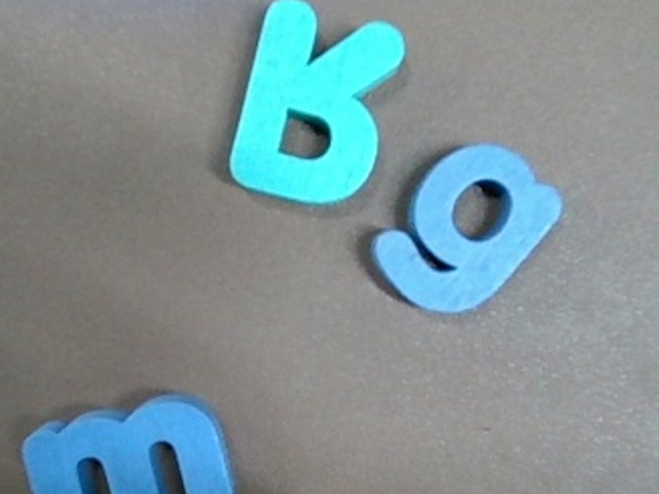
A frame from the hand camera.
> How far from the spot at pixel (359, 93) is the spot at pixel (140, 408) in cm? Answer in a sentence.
They're about 7.1 cm apart.
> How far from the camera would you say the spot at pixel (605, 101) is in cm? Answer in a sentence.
The camera is 15.6 cm from the spot at pixel (605, 101).
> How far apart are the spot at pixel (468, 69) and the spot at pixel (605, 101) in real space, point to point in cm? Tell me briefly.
Around 2.7 cm.
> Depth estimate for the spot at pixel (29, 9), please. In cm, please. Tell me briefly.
About 14.9 cm.
